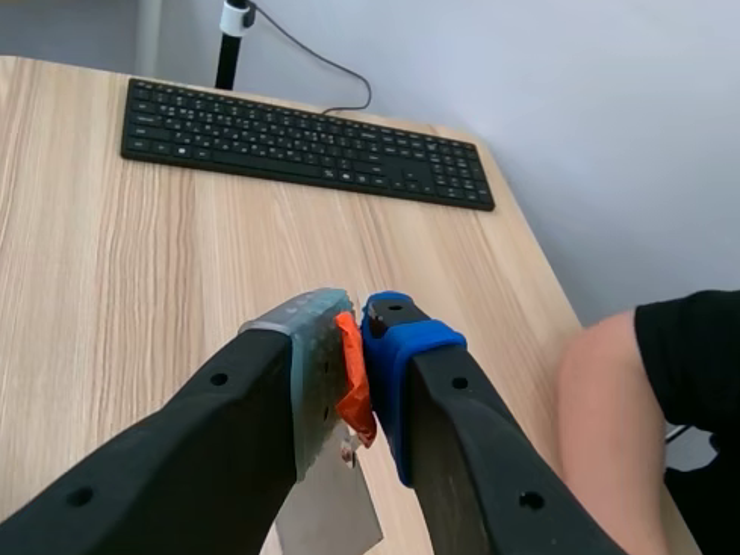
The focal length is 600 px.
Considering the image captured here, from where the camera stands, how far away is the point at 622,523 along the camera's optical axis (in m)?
0.416

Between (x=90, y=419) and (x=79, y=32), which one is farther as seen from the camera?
(x=79, y=32)

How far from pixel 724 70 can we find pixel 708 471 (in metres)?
0.431

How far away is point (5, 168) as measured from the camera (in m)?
0.534

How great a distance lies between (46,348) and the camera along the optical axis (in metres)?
0.434

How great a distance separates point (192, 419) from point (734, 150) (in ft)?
2.470

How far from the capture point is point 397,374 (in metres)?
0.102

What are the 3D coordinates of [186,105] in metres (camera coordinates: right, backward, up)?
(-0.194, -0.650, 0.183)

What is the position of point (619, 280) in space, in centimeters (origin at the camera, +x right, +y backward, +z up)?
(35.6, -82.2, -0.4)

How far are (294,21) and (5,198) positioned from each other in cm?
52.0

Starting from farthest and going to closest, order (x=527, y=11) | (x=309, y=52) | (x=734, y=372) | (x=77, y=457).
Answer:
1. (x=309, y=52)
2. (x=527, y=11)
3. (x=734, y=372)
4. (x=77, y=457)

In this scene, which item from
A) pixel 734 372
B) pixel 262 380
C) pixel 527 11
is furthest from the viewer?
pixel 527 11

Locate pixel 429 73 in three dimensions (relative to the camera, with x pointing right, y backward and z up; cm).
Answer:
(8.1, -81.6, 27.9)

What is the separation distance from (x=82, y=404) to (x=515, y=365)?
36.5 centimetres

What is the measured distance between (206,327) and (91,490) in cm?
43.4

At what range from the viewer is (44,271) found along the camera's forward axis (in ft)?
1.564

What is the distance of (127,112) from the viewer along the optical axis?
0.616 m

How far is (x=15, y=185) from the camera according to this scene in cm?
52.6

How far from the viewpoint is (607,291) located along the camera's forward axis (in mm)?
841

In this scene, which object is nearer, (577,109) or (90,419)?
(90,419)

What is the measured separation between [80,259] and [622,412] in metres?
0.458

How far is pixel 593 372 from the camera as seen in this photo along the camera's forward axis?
0.500 metres
